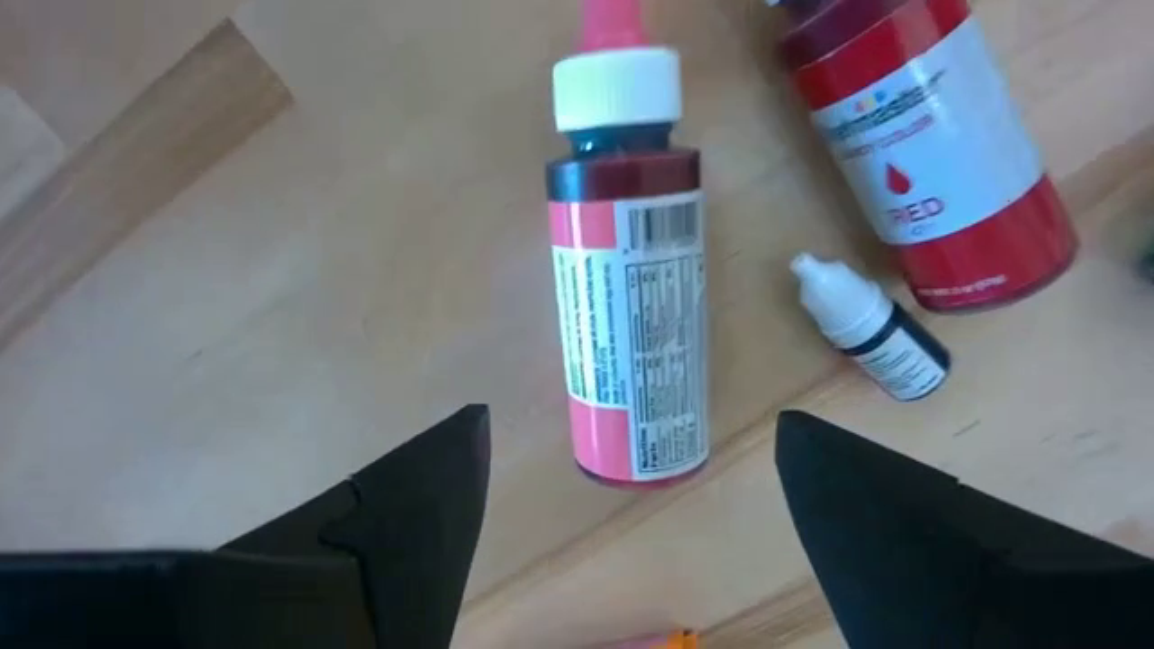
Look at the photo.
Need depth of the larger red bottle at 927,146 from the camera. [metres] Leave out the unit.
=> 0.116
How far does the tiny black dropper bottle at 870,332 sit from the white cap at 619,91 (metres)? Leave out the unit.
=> 0.084
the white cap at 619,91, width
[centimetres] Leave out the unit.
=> 1.4
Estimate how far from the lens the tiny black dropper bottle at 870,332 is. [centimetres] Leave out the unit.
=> 14.3
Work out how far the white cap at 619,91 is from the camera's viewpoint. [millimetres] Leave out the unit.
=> 113
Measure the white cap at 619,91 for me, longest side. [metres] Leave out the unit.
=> 0.025
